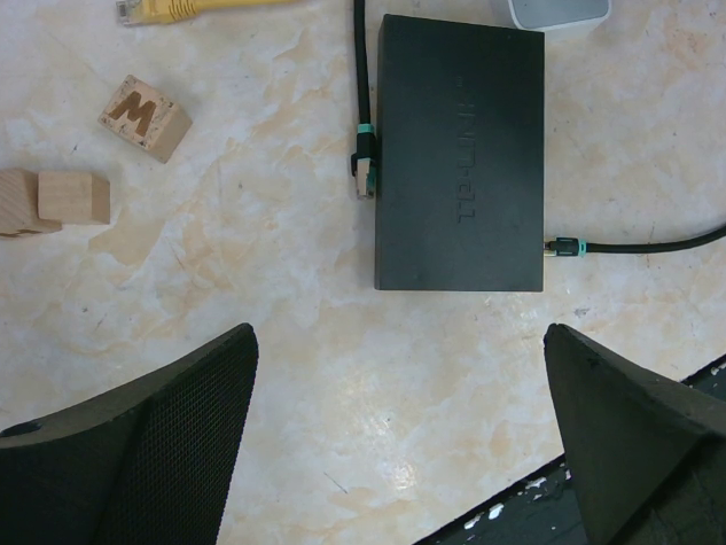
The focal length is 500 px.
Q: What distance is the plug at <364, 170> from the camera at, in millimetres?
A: About 292 mm from the camera.
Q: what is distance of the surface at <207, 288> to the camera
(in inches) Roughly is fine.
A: I'd estimate 12 in.
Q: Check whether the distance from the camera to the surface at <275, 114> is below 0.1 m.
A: nope
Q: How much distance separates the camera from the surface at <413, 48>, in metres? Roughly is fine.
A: The surface at <413, 48> sits about 0.28 m away.
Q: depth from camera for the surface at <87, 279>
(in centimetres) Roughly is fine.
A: Its depth is about 29 cm.
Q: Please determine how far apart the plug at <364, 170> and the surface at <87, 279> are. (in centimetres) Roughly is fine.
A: Just about 17 cm.
